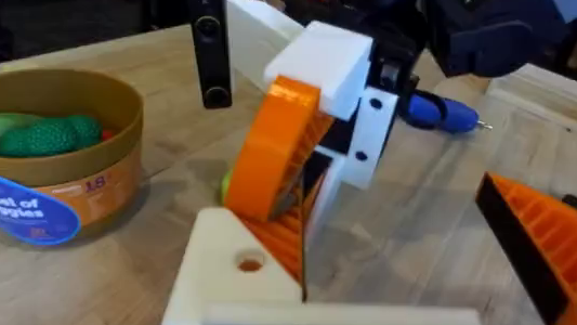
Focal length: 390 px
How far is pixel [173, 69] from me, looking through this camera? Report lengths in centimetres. 62.8
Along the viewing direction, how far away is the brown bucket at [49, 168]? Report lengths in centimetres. 27.4
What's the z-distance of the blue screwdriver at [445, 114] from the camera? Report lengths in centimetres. 58.6
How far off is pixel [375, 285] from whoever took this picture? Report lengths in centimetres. 35.3
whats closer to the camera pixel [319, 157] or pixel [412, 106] pixel [319, 157]
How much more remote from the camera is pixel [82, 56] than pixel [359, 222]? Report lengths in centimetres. 19.9
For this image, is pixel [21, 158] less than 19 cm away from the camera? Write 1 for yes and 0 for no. 0
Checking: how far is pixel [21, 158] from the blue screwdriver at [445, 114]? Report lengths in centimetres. 52.6
